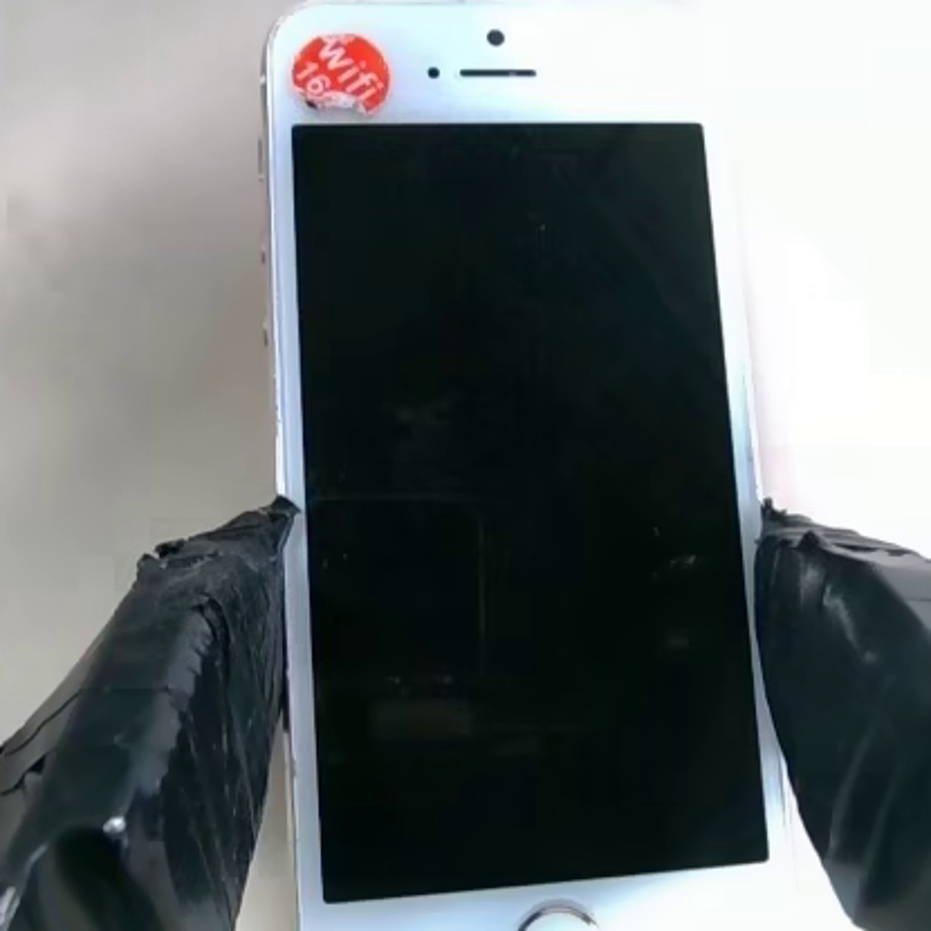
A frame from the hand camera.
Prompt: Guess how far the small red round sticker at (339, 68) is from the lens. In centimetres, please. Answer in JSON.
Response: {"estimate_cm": 10.8}

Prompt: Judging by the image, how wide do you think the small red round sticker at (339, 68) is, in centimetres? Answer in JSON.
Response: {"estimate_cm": 1.1}

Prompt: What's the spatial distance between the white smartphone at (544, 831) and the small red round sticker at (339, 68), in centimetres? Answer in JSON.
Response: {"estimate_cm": 9.2}

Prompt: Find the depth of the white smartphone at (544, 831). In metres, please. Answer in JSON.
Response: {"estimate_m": 0.095}

